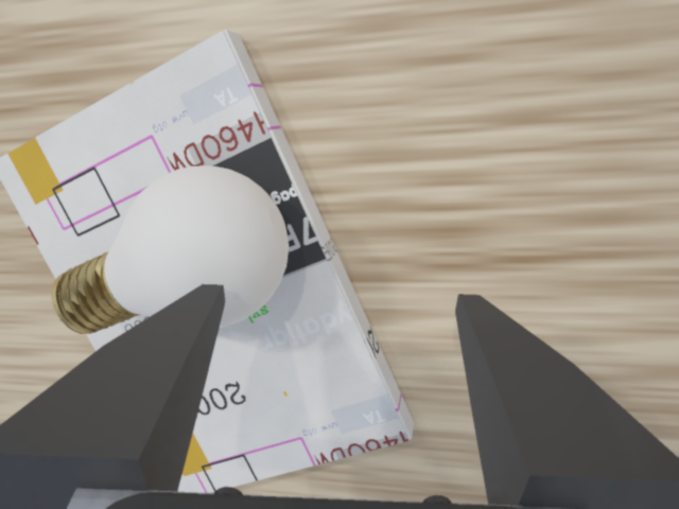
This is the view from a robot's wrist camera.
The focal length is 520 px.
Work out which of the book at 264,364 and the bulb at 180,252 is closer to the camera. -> bulb
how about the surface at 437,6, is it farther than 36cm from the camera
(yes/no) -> no
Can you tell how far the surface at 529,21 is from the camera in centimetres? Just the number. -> 17.6
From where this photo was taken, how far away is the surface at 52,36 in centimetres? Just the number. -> 21.2
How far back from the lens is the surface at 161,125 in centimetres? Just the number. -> 19.9
